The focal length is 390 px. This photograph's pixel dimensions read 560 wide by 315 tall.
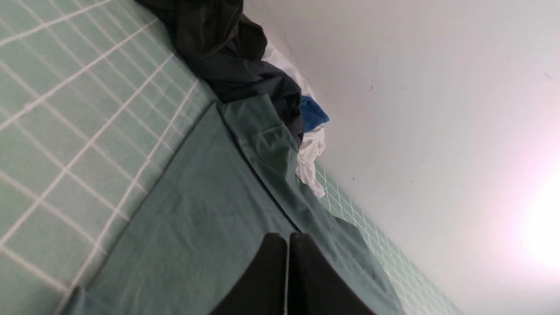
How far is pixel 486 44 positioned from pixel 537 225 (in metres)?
0.47

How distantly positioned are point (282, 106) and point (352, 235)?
0.32m

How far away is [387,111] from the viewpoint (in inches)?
31.74

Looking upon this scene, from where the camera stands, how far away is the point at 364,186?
0.91m

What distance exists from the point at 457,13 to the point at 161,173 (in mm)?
578

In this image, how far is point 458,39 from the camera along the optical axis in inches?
27.92

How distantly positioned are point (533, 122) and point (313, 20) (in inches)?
18.68

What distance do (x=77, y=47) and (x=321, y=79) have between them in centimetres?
48.4

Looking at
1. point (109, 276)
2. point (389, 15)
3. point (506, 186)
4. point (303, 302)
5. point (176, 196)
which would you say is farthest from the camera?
point (506, 186)

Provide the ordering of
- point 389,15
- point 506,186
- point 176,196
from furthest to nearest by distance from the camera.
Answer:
point 506,186, point 389,15, point 176,196

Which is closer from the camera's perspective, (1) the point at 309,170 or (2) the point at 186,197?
(2) the point at 186,197

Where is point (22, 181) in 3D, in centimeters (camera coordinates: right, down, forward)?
(-17.0, 1.3, 26.0)

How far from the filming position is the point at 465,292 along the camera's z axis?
107.8 cm

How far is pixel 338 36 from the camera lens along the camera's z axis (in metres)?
0.73

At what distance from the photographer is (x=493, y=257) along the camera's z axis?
0.99 meters

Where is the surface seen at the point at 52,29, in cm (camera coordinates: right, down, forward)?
(-21.6, -12.5, 37.2)

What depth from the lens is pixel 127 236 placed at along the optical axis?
1.007ft

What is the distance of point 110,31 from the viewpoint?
0.46 metres

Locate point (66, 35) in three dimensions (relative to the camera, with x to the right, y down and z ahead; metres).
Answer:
(-0.209, -0.124, 0.385)

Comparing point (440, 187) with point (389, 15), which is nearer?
point (389, 15)

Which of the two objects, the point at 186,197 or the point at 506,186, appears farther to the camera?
the point at 506,186

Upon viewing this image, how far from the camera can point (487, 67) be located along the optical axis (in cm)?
73.0

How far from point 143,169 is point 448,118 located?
0.64 m
